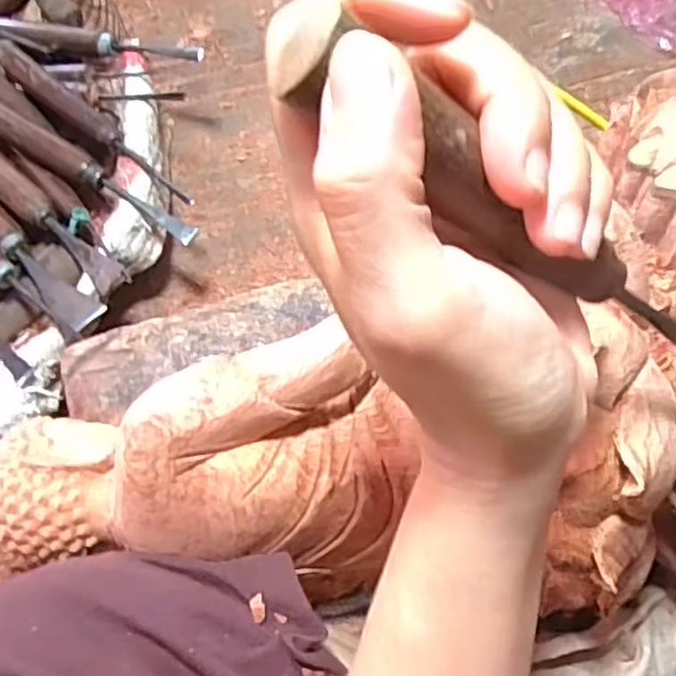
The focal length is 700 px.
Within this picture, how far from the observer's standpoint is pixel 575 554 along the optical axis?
0.273 meters

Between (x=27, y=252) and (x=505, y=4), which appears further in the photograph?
(x=505, y=4)

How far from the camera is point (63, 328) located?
0.437 meters

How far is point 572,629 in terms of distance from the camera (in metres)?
0.330

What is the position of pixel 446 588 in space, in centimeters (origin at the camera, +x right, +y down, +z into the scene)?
(2.7, 6.3, 17.5)

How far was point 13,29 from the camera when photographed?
0.521 meters

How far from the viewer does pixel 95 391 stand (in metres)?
0.388

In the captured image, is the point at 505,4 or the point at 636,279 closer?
the point at 636,279

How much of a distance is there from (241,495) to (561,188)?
0.184 m

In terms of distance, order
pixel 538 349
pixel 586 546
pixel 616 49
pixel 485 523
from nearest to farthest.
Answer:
1. pixel 538 349
2. pixel 485 523
3. pixel 586 546
4. pixel 616 49

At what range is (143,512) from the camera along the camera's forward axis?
29.0 cm

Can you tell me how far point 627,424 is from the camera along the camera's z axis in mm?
246

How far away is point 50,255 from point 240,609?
0.295 metres

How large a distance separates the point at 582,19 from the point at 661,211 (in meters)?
0.388

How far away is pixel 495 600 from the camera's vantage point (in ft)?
0.579

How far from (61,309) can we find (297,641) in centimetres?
26.1

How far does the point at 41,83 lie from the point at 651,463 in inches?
17.70

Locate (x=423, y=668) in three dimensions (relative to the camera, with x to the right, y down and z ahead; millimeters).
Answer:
(22, 85, 180)

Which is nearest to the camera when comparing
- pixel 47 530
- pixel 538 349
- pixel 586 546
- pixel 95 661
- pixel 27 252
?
pixel 538 349

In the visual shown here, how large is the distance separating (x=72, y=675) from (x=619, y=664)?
0.251m

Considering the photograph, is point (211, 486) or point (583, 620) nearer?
point (211, 486)

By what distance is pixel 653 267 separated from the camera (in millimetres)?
288

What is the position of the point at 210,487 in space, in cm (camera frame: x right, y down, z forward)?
(-5.2, 6.1, 28.3)
